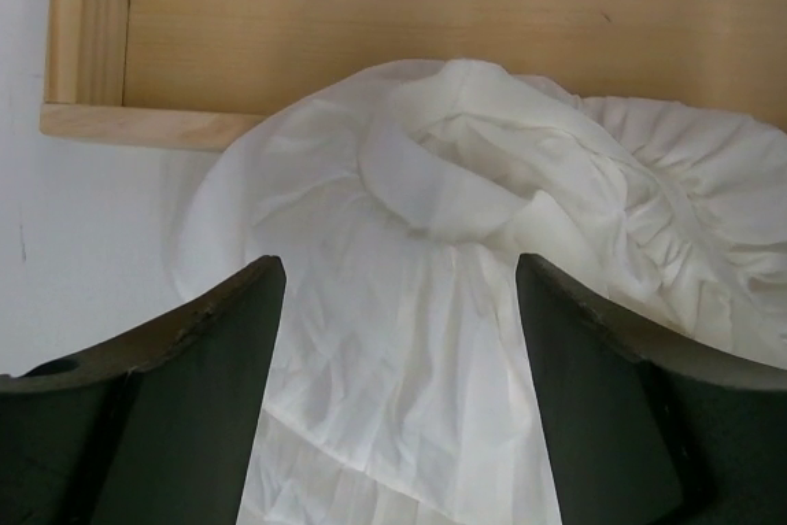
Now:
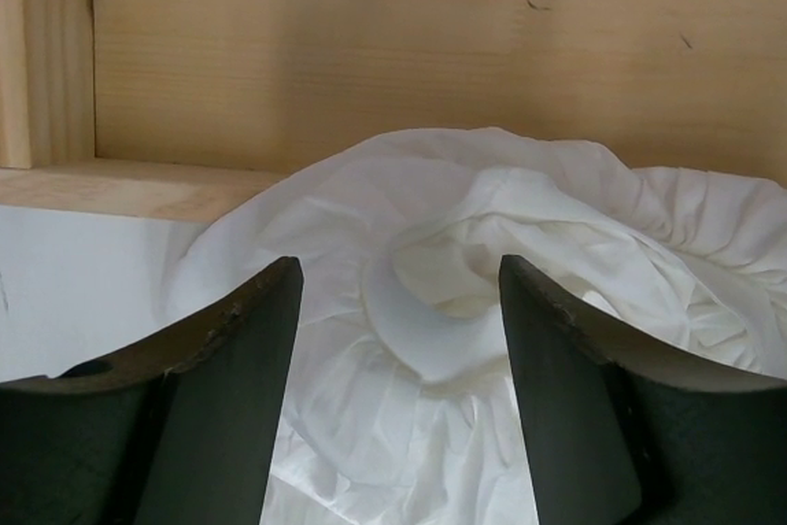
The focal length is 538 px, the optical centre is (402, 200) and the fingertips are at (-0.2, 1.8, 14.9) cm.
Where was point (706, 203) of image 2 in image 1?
[628, 116]
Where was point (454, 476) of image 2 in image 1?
[437, 335]
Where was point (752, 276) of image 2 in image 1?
[667, 168]
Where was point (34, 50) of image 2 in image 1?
[88, 8]
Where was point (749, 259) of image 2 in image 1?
[662, 153]
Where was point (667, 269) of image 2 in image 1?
[601, 164]
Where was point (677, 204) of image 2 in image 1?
[606, 119]
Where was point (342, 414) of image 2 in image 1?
[343, 258]
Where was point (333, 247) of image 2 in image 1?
[335, 135]
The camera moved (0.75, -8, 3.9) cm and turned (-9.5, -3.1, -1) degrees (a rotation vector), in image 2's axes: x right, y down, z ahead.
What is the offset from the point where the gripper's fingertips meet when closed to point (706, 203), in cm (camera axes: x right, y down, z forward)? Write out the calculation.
Same point in image 1: (628, 116)
Lens distortion: small
Corrected for the turn = (628, 116) rotated by (9.5, 3.1, 1) degrees = (676, 22)
Parallax in y = 22 − 203 = -181 px
Pixels from centre = 22 − 200 = -178 px
Depth = (focal length × move down − pixels from centre × move ahead) / parallax = (538 × (-8) − (-178) × 3.9) / (-181) = (-4304 − (-694.2)) / (-181) = -3609.8 / (-181) = 19.9 cm
Right of the camera ≈ 11.4 cm
Down from the camera ≈ 0.1 cm
Offset = (right, down, depth) − fingertips = (11.4, 0.1, 19.9) − (-0.2, 1.8, 14.9) = (11.6, -1.7, 5.0) cm
Between the fingers? no
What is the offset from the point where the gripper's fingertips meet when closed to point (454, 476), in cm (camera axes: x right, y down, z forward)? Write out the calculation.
Same point in image 1: (437, 335)
Lens distortion: small
Corrected for the turn = (437, 335) rotated by (9.5, 3.1, 1) degrees = (464, 244)
Parallax in y = 244 − 476 = -232 px
Pixels from centre = 244 − 200 = 44 px
Depth = (focal length × move down − pixels from centre × move ahead) / parallax = (538 × (-8) − 44 × 3.9) / (-232) = (-4304 − 171.6) / (-232) = -4475.6 / (-232) = 19.3 cm
Right of the camera = (x − centre x) × depth / focal length = (454 − 402) × 19.3 / 538 = 1.9 cm
Down from the camera = (y − centre y) × depth / focal length = (476 − 200) × 19.3 / 538 = 9.9 cm
Offset = (right, down, depth) − fingertips = (1.9, 9.9, 19.3) − (-0.2, 1.8, 14.9) = (2.1, 8.1, 4.4) cm
Between the fingers? no
